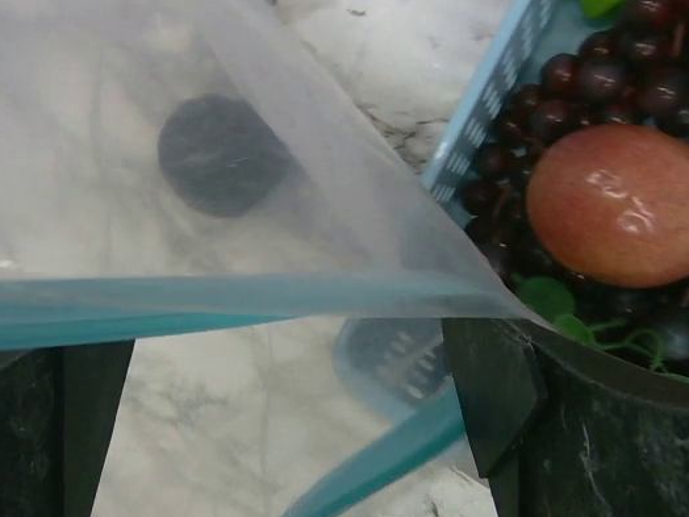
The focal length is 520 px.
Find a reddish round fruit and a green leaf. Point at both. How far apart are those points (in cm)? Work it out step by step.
Reddish round fruit: pixel (623, 197), depth ≈ 17.3 cm
Green leaf: pixel (542, 295), depth ≈ 21.2 cm
Gap in the image plane ≈ 3.9 cm
Depth gap = 21.2 - 17.3 = 3.9 cm
Distance = √(gap in the image plane² + depth gap²) = √(3.9² + 3.9²) = 5.5 cm
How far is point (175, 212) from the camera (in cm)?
33.5
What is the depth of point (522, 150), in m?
0.247
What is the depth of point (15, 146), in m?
0.377
